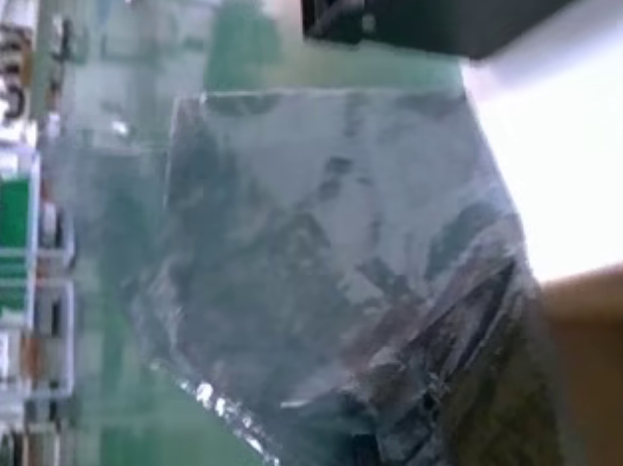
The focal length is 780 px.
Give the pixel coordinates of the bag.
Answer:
(331, 261)

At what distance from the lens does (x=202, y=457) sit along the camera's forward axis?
3837 mm

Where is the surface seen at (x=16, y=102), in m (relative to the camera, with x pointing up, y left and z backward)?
(0.811, 1.825, -4.818)

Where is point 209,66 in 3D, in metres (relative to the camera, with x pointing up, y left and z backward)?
(0.831, 0.505, -3.862)

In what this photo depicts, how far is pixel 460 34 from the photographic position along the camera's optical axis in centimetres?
59.1

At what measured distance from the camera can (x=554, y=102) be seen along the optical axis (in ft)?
1.87

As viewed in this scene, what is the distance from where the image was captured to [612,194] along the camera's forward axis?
1.696 feet

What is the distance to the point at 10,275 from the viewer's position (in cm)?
680.3

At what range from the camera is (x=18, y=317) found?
684.6cm

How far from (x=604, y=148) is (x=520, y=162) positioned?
83 mm

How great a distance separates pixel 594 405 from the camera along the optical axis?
0.46 metres

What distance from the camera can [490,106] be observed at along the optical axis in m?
0.64

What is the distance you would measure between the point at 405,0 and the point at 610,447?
1.017 feet
